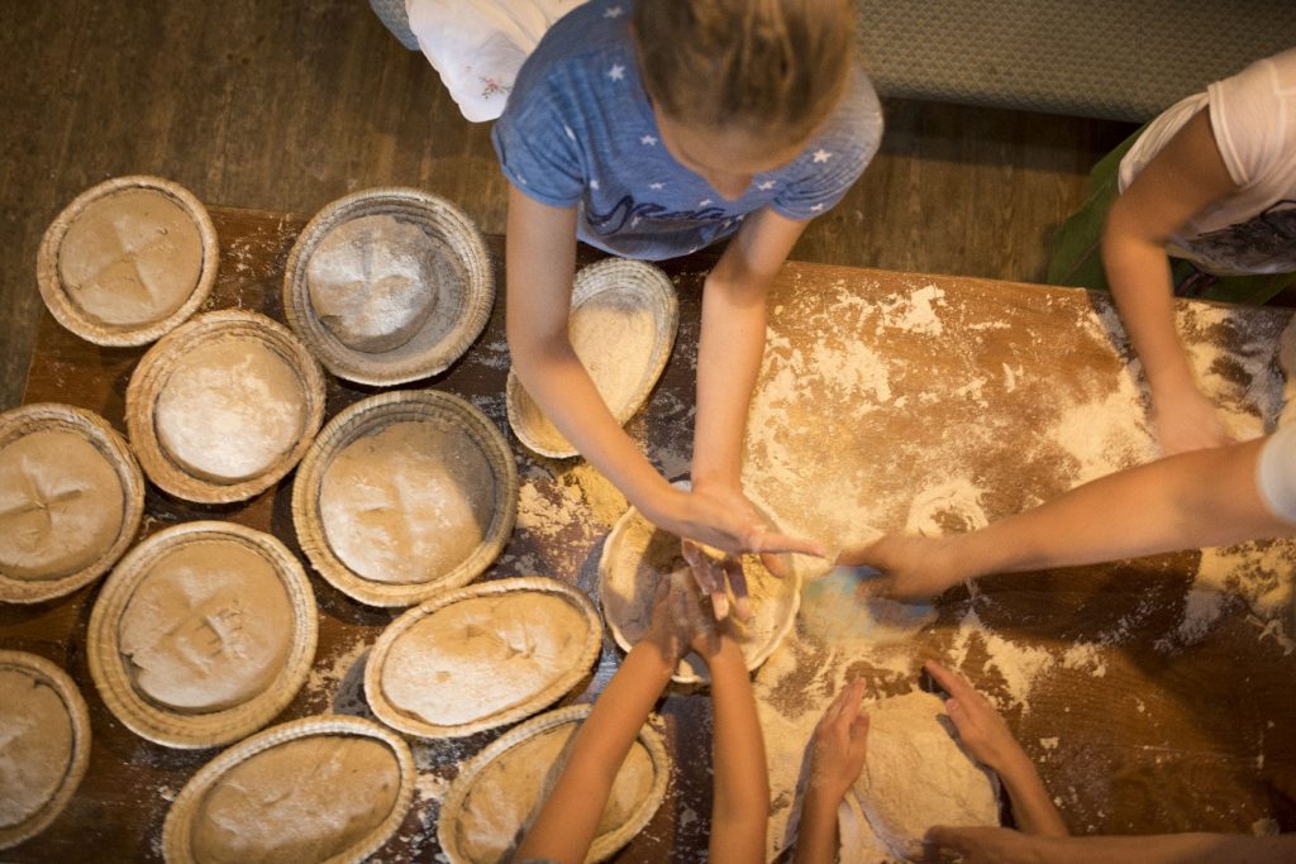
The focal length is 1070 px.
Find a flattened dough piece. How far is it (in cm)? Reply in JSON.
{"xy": [484, 655], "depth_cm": 108.9}
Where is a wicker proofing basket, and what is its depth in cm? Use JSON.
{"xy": [203, 721], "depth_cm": 107.1}
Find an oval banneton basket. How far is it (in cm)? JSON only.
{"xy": [484, 664], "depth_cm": 108.8}
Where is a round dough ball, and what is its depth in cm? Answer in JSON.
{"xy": [206, 628], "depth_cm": 108.8}
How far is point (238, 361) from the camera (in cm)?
114.6
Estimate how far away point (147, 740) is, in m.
1.073
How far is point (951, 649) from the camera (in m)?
1.133
